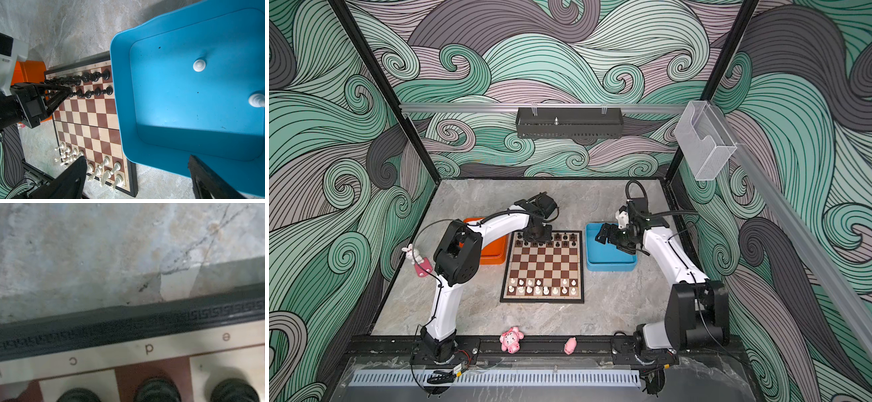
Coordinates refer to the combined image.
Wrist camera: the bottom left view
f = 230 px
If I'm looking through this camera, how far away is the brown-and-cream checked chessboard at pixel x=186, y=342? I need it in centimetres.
Approx. 8.9 cm
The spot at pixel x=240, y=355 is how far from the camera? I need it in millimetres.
Approx. 88 mm
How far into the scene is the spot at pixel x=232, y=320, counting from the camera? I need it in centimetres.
Approx. 8.7 cm
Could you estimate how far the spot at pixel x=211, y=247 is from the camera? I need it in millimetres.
Approx. 99 mm
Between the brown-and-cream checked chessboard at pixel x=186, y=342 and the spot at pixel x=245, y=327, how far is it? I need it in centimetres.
Approx. 2.4 cm
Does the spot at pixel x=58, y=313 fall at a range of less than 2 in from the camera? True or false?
False
